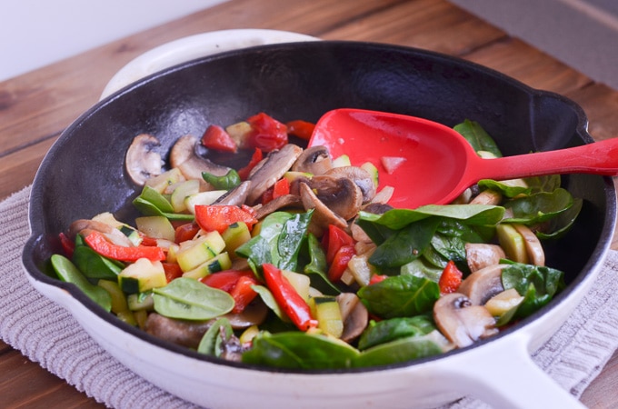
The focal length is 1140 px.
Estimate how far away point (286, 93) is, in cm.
62.7
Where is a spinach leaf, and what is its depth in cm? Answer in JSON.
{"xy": [299, 352], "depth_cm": 41.6}
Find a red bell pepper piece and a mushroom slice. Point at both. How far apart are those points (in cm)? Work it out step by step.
Red bell pepper piece: pixel (122, 250), depth: about 48.9 cm
Mushroom slice: pixel (177, 330), depth: about 45.4 cm
Gap in the image plane: about 4.1 cm
Depth gap = 48.9 - 45.4 = 3.5 cm
Total distance = sqrt(gap in the image plane^2 + depth gap^2) = sqrt(4.1^2 + 3.5^2) = 5.4 cm
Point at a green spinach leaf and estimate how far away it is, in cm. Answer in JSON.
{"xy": [400, 296], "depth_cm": 45.7}
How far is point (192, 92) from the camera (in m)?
0.610
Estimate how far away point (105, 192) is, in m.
0.570
